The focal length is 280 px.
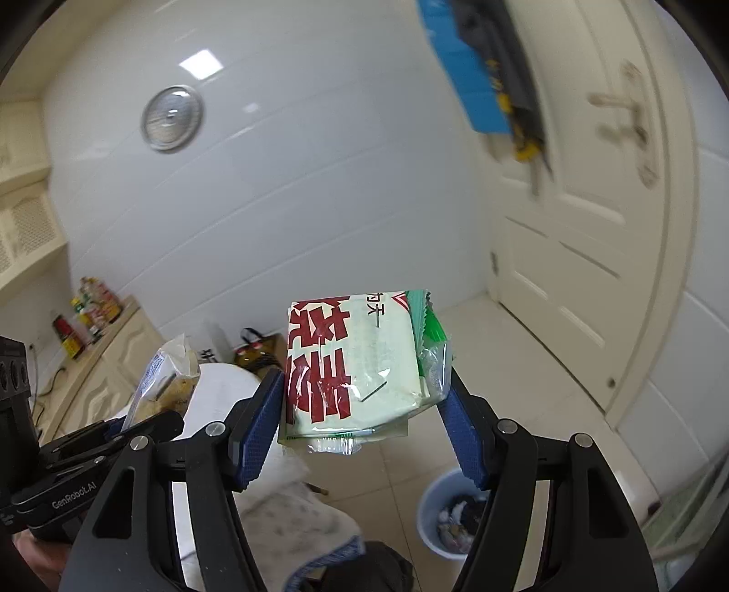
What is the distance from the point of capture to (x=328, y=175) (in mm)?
1028

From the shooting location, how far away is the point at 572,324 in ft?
2.52

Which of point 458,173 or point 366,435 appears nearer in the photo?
point 366,435

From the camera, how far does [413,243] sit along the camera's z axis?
1.23 m

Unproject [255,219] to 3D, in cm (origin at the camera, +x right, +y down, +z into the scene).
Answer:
(-40.9, -32.8, 105.9)

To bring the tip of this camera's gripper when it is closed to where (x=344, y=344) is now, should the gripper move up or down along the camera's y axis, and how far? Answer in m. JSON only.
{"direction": "up", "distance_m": 0.019}

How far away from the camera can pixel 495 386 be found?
97.8 centimetres

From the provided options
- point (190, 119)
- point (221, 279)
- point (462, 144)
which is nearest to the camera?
point (190, 119)

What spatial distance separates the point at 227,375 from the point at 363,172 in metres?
0.92

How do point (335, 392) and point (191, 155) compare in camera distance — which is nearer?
point (335, 392)

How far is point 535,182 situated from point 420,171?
51.2 cm

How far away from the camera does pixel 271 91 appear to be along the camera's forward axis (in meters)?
0.82

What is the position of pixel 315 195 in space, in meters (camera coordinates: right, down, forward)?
(-0.163, -0.417, 1.058)

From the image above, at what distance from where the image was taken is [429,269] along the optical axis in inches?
51.45

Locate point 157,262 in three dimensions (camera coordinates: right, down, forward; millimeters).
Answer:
(-911, -171, 1043)

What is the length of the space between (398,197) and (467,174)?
344 mm

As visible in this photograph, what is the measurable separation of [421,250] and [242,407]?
124.4 cm

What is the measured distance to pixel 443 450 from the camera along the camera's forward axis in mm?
853

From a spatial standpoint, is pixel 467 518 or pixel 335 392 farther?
pixel 467 518

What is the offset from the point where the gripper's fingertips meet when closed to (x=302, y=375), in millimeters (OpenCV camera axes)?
(-22, -7, -24)

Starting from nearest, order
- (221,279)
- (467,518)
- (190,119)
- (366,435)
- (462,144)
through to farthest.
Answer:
(366,435) < (467,518) < (190,119) < (462,144) < (221,279)

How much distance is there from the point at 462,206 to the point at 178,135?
1278 mm

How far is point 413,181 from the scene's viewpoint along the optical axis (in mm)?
1093

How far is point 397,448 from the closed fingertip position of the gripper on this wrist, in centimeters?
95.6

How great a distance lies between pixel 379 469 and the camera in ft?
2.87

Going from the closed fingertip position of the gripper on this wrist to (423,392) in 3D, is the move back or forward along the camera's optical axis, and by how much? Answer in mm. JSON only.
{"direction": "back", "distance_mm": 33}

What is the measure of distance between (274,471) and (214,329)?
3.664ft
